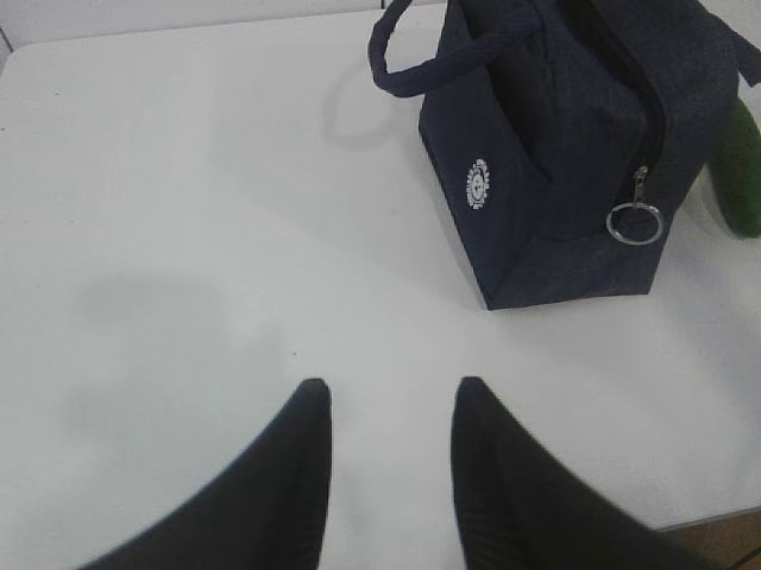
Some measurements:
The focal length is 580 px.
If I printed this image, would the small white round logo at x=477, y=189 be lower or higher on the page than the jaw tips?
Higher
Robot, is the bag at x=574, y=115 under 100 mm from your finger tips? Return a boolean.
False
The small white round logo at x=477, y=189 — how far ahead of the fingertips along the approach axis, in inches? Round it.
Around 11 in
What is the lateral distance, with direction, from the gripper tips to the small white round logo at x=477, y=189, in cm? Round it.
6 cm to the right
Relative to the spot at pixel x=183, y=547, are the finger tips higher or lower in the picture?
Higher
